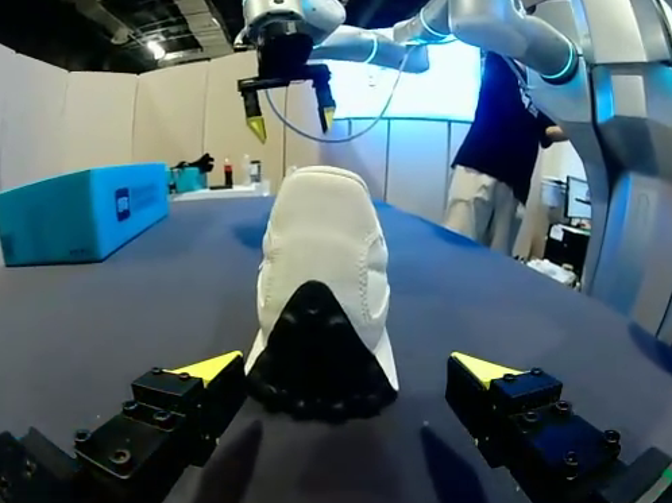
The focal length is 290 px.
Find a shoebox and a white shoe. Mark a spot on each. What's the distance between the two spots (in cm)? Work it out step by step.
Shoebox: at (122, 202), depth ≈ 38.1 cm
White shoe: at (319, 363), depth ≈ 12.3 cm
Offset across the image ≈ 40.7 cm
Depth offset = 38.1 - 12.3 = 25.8 cm
Distance = sqrt(offset across the image^2 + depth offset^2) = sqrt(40.7^2 + 25.8^2) = 48.2 cm
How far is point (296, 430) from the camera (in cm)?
12.4
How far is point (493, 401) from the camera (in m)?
0.065
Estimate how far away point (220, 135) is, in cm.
214.6
